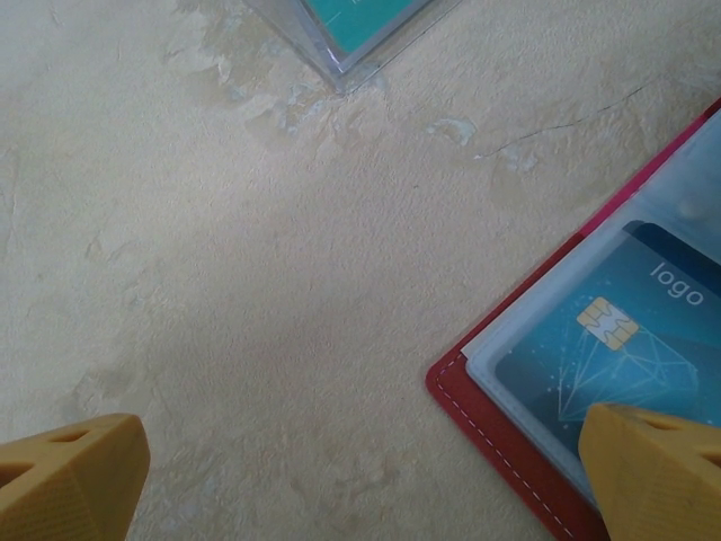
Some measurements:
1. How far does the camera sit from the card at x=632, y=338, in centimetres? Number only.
9.9
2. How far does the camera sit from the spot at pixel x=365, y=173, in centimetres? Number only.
14.5
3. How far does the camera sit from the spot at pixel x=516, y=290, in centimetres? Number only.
11.9
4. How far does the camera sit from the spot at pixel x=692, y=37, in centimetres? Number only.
12.5
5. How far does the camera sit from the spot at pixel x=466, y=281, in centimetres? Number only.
12.4
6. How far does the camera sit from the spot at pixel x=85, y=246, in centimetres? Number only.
17.7
